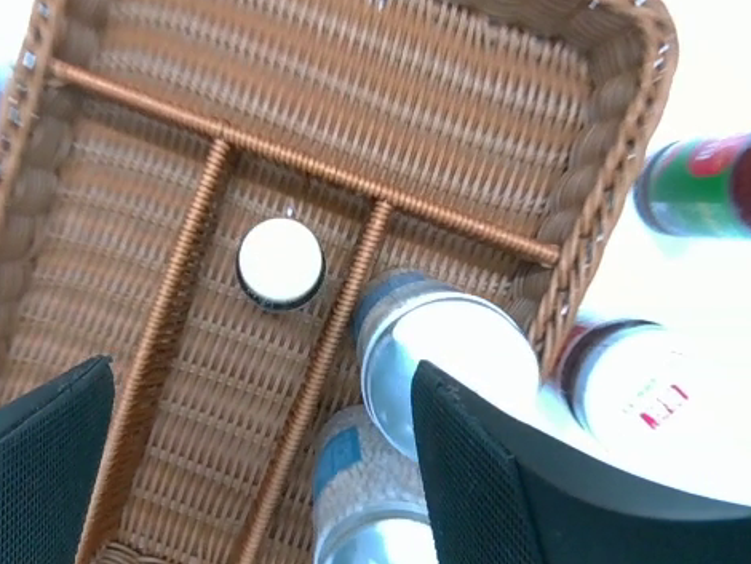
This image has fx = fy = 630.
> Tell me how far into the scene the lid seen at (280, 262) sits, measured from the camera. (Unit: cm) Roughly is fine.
About 21 centimetres from the camera.
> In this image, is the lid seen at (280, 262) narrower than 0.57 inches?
no
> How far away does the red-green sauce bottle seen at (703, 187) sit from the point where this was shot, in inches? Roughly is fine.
Somewhere near 11 inches.
